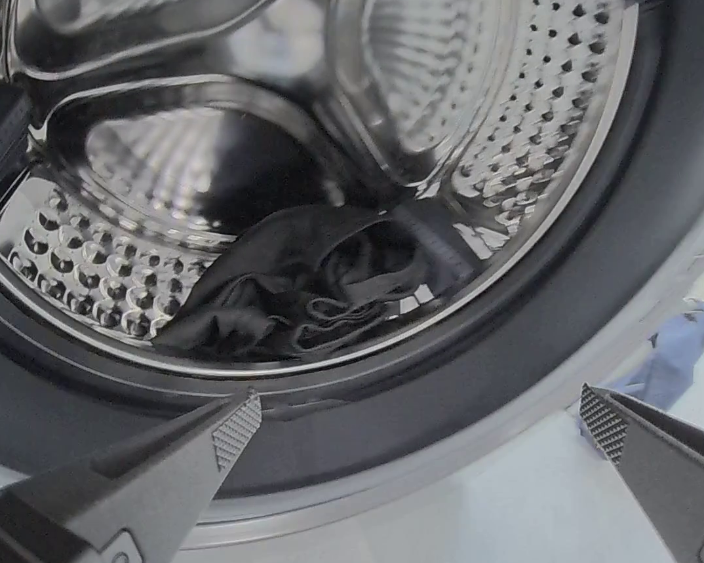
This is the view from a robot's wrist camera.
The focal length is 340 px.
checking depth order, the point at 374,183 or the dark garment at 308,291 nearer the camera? The dark garment at 308,291, it seems.
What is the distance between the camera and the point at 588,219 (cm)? Roughly 16.2 cm from the viewpoint.
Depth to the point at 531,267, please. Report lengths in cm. That's 19.7 cm.
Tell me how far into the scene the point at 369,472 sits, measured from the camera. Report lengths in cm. That's 17.6 cm.
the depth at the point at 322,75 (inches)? Roughly 10.9 in.
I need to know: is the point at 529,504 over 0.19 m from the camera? Yes
